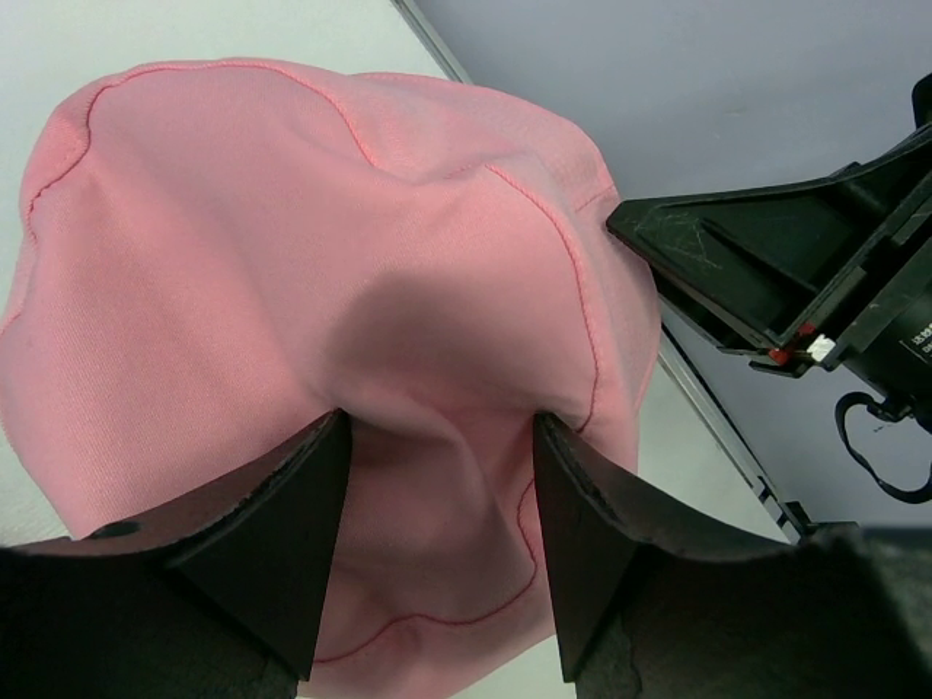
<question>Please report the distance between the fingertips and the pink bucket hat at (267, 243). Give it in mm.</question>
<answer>66 mm</answer>
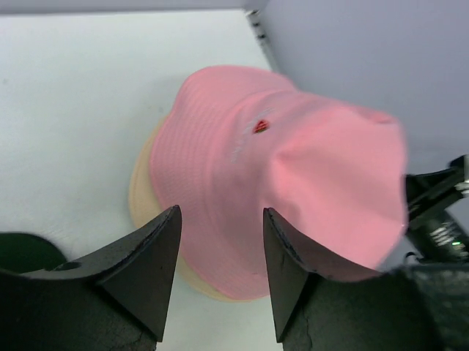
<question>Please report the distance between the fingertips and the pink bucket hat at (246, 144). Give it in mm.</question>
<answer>75 mm</answer>
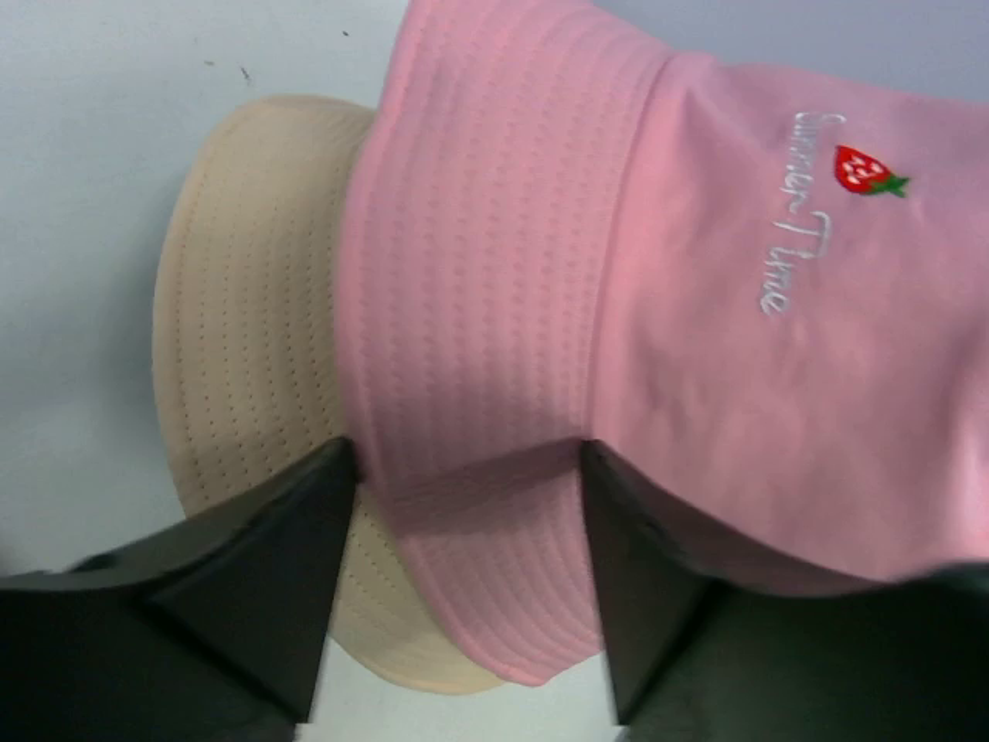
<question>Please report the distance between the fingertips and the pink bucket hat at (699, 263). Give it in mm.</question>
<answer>77 mm</answer>
